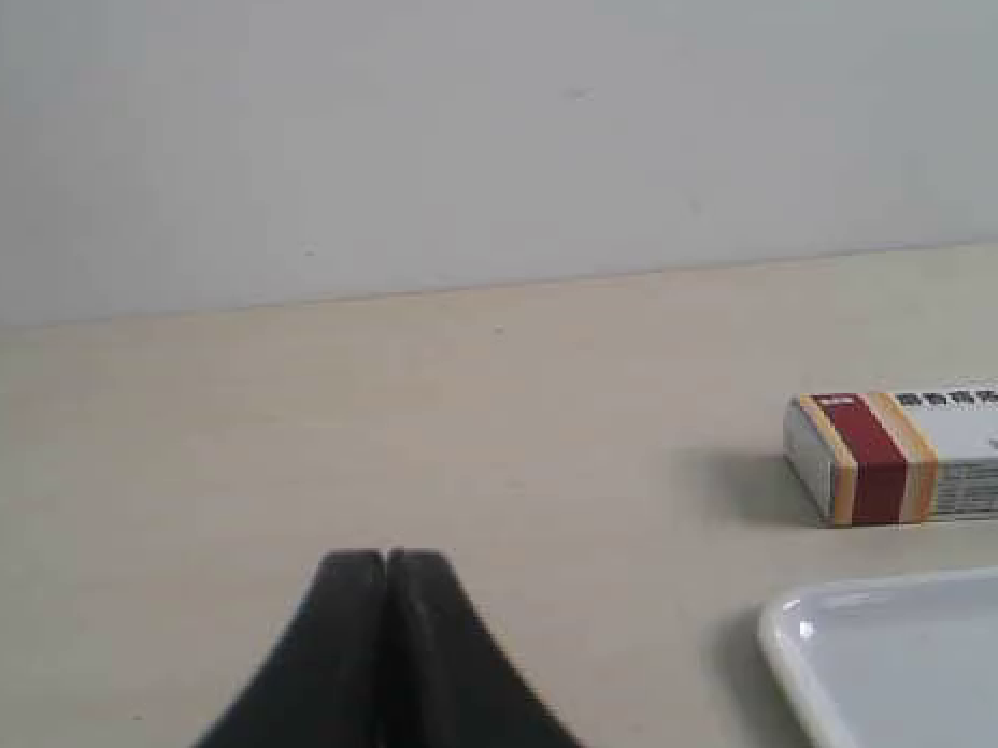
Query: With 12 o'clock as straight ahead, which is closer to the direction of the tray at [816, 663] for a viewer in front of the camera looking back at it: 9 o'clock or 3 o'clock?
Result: 9 o'clock
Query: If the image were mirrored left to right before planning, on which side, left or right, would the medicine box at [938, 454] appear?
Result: left
